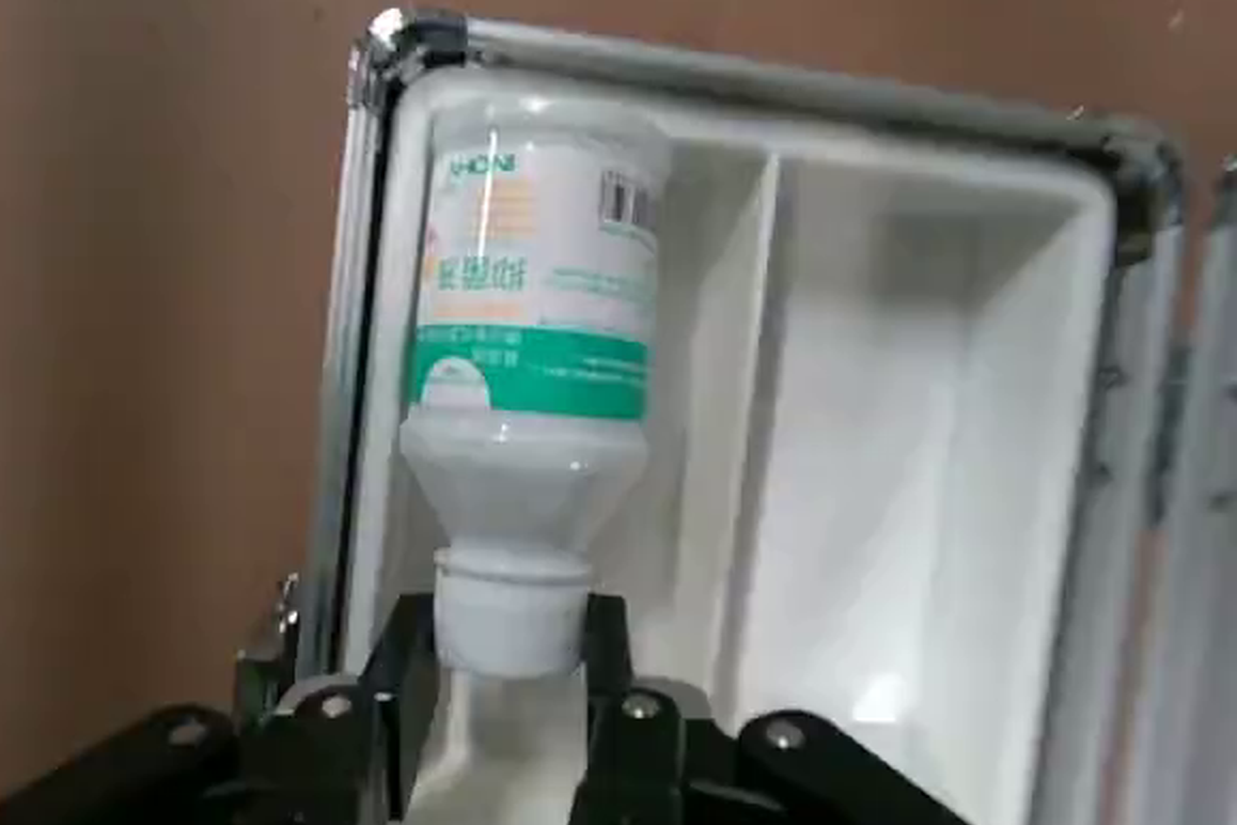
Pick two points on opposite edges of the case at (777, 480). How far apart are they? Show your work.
Real size: about 14.5 cm
Endpoints: (740, 721), (841, 78)
Size in pixels = sqrt((841 - 740)^2 + (721 - 78)^2) = 651 px
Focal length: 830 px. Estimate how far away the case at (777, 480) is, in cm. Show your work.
Distance from the camera = focal length * real size / size in pixels = 830 * 14.5 / 651 = 18.5 cm
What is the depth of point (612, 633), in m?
0.132
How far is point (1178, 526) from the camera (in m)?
0.157
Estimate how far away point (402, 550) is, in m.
0.162
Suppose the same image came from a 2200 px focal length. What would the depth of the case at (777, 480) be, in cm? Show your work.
Distance from the camera = focal length * real size / size in pixels = 2200 * 14.5 / 651 = 49.0 cm
